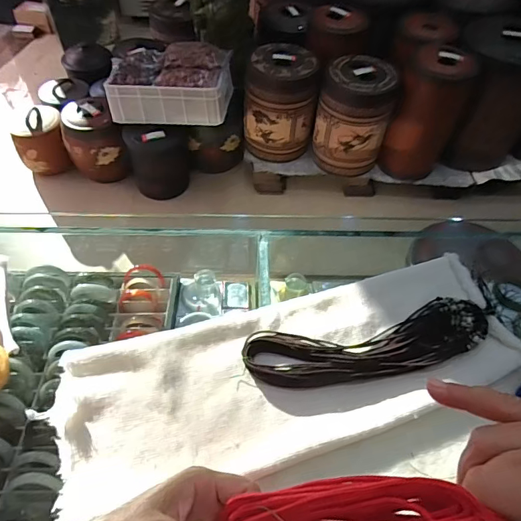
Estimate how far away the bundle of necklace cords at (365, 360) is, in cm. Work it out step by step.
Edge pixels: (245, 367), (487, 321)
Real span ≈ 31.7 cm
Span in pixels = √((487 − 245)² + (367 − 321)²) = 246 px
Focal length ≈ 420 px
Depth = focal length × real span ÷ span in pixels = 420 × 31.7 ÷ 246 = 54.1 cm
